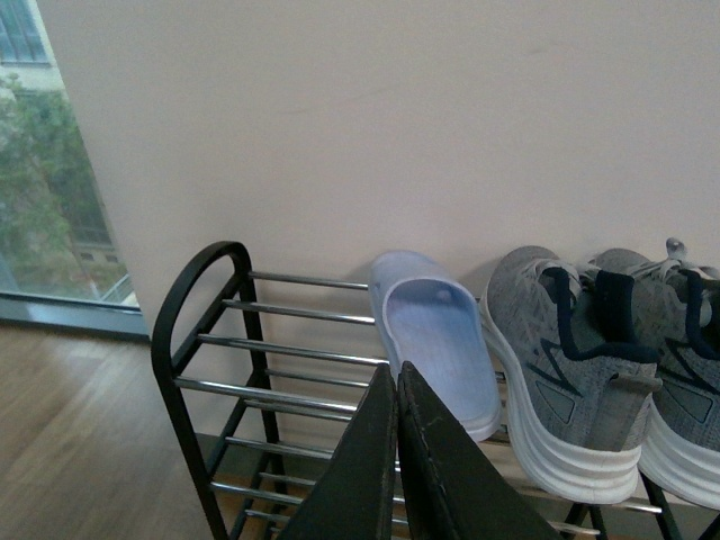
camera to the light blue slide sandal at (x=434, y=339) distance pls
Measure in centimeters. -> 40.9 centimeters
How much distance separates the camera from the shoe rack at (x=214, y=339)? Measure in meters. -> 0.448 meters
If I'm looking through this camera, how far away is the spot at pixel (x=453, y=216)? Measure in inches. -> 19.5 inches
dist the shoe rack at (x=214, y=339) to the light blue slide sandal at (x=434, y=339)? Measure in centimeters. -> 21.8 centimeters
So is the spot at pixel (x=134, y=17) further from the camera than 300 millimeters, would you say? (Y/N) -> Y
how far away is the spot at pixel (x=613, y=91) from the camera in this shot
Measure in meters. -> 0.409 meters
